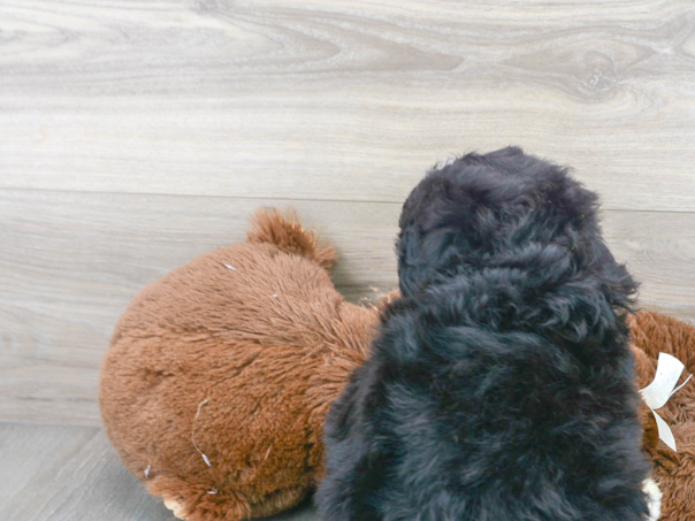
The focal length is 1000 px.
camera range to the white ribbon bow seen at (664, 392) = 63.4cm
